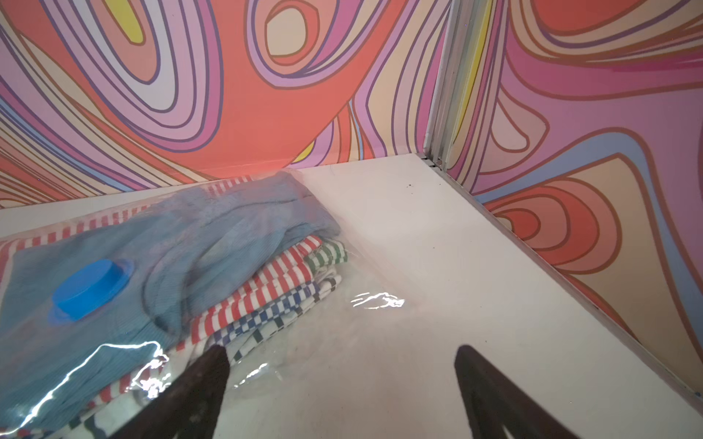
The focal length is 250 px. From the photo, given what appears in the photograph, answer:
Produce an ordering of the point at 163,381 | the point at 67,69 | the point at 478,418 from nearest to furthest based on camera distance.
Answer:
the point at 478,418 < the point at 163,381 < the point at 67,69

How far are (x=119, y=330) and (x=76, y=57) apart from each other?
366mm

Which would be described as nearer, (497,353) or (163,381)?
(163,381)

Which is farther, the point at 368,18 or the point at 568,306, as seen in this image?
the point at 368,18

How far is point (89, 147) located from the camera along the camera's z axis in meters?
0.369

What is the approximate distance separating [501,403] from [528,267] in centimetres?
24.6

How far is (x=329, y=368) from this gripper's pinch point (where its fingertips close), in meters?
0.104

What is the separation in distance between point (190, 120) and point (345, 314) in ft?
1.187

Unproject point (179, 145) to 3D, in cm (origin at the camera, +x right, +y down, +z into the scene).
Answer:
(-26.0, -11.0, 39.5)

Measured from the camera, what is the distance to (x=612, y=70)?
0.677 feet

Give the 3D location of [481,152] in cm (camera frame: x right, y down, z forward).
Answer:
(20.6, -9.2, 36.1)

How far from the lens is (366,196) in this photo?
1.200ft

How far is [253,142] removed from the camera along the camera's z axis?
16.53 inches

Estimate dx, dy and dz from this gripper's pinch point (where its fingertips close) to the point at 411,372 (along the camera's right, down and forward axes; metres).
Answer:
(0.052, 0.055, 0.086)

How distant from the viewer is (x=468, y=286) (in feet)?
0.792

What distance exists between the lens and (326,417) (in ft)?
0.529

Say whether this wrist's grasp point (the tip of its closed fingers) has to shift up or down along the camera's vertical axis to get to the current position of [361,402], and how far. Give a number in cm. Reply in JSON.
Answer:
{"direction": "down", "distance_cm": 6.6}

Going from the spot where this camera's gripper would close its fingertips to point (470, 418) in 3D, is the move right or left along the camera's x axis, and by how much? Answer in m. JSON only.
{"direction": "right", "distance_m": 0.046}

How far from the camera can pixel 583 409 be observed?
0.165m

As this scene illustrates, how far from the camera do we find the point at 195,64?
347mm

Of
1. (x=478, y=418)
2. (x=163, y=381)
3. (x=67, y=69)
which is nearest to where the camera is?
(x=478, y=418)

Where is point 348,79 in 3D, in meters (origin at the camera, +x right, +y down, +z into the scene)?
(0.012, -0.213, 0.401)

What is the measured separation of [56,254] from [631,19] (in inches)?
20.30

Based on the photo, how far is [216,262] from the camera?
20.1 centimetres

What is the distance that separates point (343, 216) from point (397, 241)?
0.253 ft

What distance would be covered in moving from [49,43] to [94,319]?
14.17 inches

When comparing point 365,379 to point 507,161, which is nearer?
point 365,379
